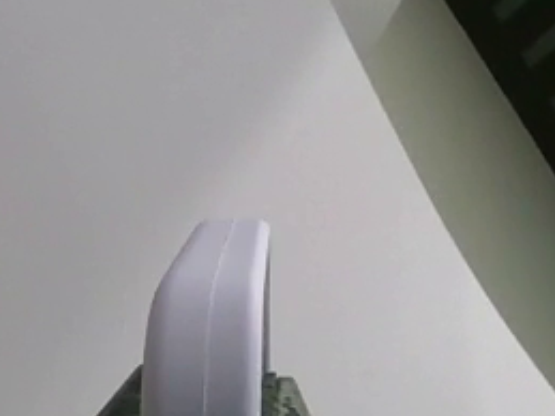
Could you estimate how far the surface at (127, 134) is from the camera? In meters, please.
Close to 0.941 meters.

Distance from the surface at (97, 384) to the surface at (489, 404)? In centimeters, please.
39.8 centimeters

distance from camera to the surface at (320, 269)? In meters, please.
0.948 meters, roughly.

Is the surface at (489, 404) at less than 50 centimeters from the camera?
no

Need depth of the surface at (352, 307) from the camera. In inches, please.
Looks like 37.1 inches.

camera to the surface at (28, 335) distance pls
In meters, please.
It's roughly 0.852 meters from the lens.

